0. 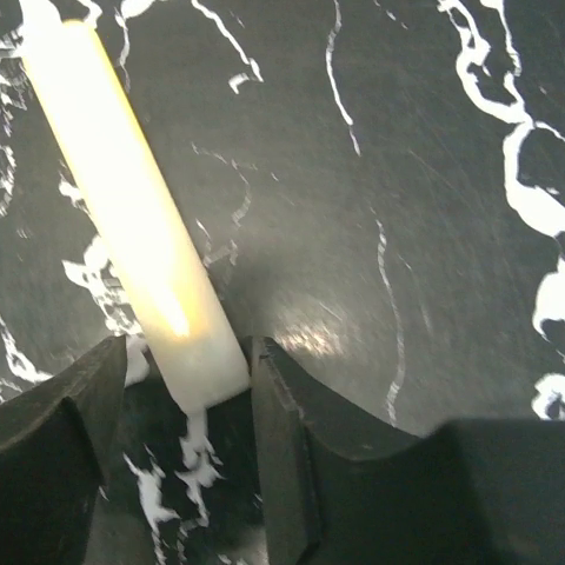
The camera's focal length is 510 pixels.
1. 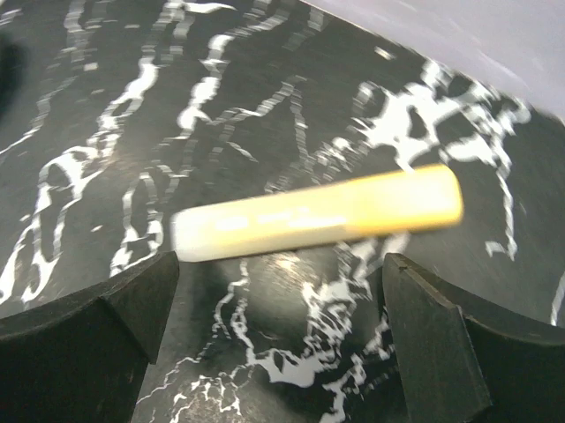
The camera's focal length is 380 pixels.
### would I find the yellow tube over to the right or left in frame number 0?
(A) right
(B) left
B

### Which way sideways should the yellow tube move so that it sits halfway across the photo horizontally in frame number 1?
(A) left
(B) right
A

